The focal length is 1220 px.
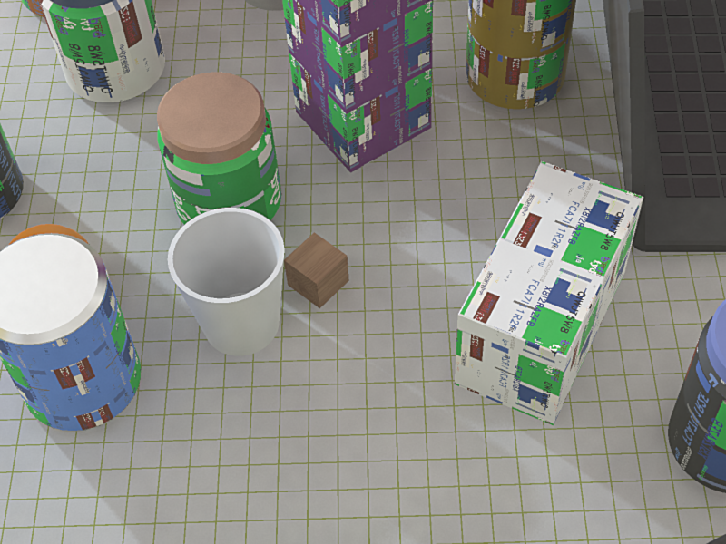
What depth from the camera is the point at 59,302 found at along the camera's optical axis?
663 millimetres

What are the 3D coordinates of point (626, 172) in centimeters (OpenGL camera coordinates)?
(17.1, 6.5, -79.2)

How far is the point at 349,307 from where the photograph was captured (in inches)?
30.92

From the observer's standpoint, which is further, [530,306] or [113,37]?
[113,37]

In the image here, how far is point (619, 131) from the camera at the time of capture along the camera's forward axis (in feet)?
2.772

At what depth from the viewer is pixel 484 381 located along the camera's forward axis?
72.9 centimetres

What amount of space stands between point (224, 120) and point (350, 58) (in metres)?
0.088

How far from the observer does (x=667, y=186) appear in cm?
81.6

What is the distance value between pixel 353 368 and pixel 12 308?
0.213 metres

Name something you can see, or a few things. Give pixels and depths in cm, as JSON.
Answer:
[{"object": "jar", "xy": [218, 146], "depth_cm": 74.2}, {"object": "block", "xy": [317, 270], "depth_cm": 76.8}, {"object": "can", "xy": [64, 333], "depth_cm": 65.6}, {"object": "box", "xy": [544, 291], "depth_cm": 69.0}]

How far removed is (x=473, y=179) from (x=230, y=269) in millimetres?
186

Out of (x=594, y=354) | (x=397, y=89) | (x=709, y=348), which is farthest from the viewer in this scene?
(x=397, y=89)

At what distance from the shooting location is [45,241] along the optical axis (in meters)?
0.687

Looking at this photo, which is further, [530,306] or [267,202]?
[267,202]

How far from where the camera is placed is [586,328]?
2.310 ft

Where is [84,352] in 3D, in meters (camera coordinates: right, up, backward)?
(-0.154, -0.045, -0.676)

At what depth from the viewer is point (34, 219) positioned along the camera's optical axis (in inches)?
32.90

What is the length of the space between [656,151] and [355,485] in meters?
0.316
